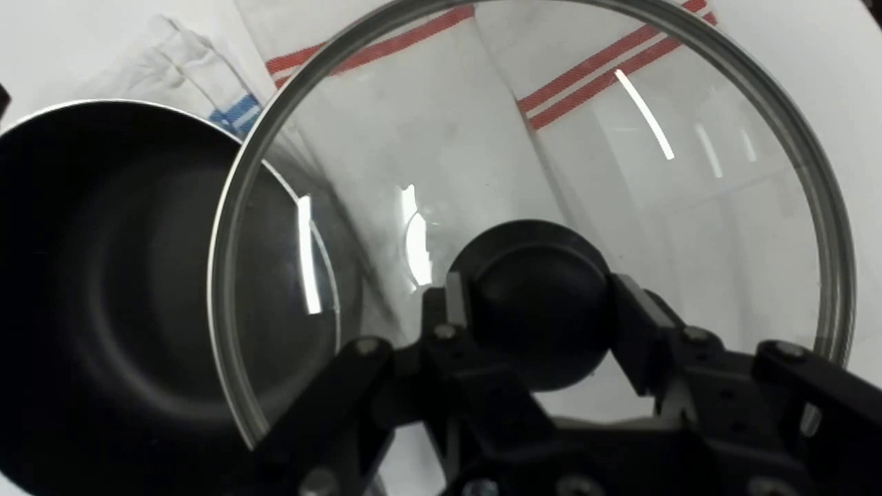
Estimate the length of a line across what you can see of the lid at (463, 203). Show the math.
Real span: about 24.1 cm
Endpoints: (213, 237), (824, 154)
Span in pixels = sqrt((824 - 213)^2 + (237 - 154)^2) = 617 px
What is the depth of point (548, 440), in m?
0.084
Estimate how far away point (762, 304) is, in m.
0.356
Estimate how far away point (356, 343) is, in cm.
11.9
